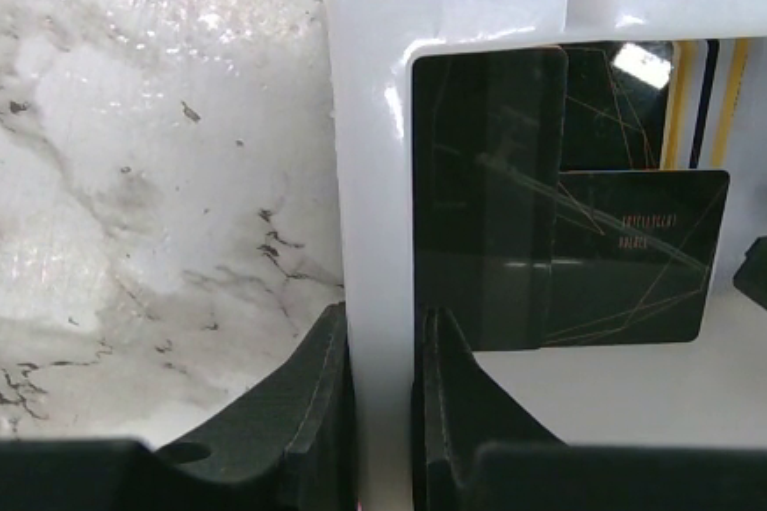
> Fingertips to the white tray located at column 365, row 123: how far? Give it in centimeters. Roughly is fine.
6
